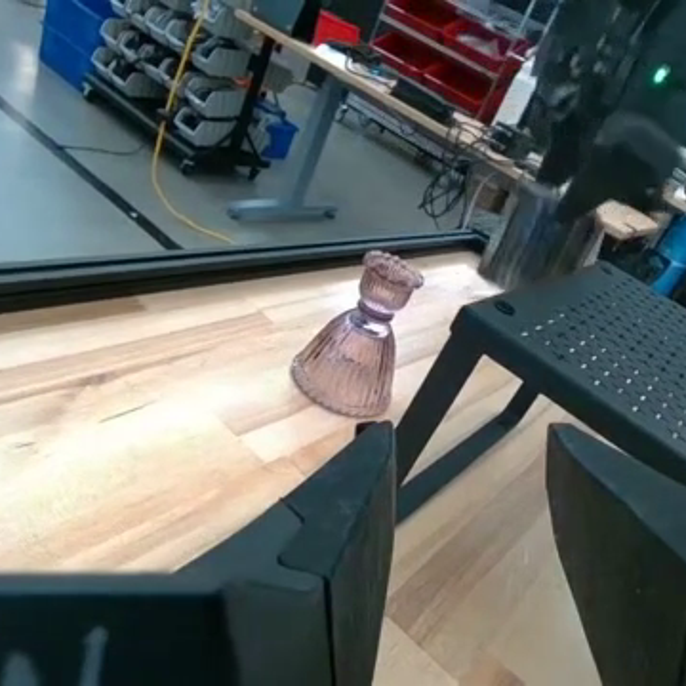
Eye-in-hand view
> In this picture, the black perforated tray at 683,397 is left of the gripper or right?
right
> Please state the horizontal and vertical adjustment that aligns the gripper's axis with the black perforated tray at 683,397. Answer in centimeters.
right: 10 cm / down: 5 cm
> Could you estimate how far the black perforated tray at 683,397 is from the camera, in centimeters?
25 cm
